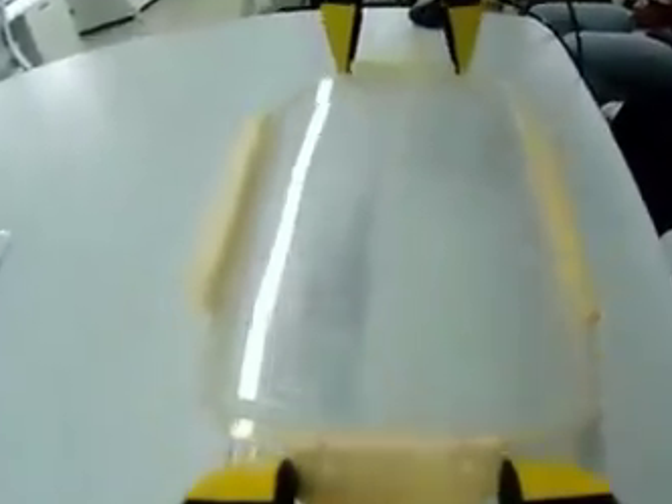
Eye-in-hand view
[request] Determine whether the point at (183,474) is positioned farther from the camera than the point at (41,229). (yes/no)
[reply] No.
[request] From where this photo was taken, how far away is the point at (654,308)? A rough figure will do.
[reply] The image puts the point at (654,308) at a depth of 0.22 meters.
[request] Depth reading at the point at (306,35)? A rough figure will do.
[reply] Seen from the camera, the point at (306,35) lies at a depth of 0.51 meters.
